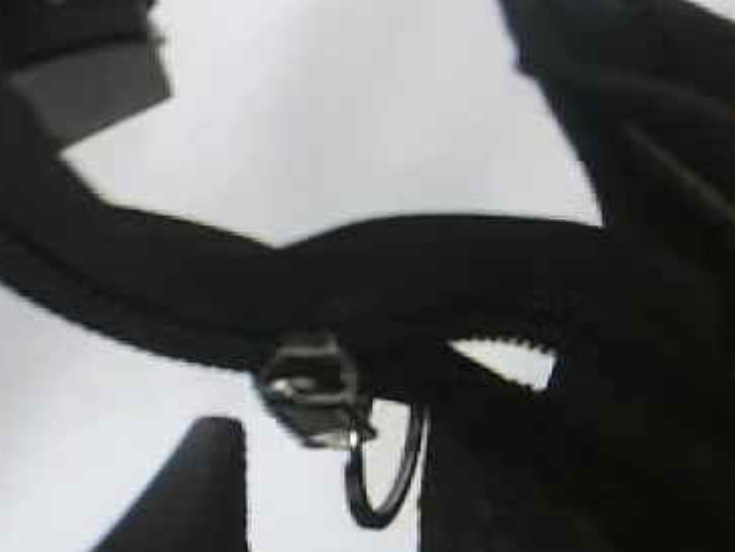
Input: Which is closer to the camera if you compare the spot at (673, 454) and the spot at (5, 426)?
Output: the spot at (673, 454)
Input: How much distance separates the camera from the spot at (576, 11)?
Output: 0.116 metres
Input: Is the spot at (371, 1) or the spot at (693, 486) the nearer one?
Output: the spot at (693, 486)
Input: What's the camera's distance to the spot at (419, 172)?
Output: 0.313 metres
Input: does the camera sit more than 0.06 metres from the spot at (166, 546)
(yes/no)
Output: yes
Input: Estimate, in the real 3D scene, the distance from the spot at (166, 546) to the spot at (5, 426).
Output: 0.309 metres
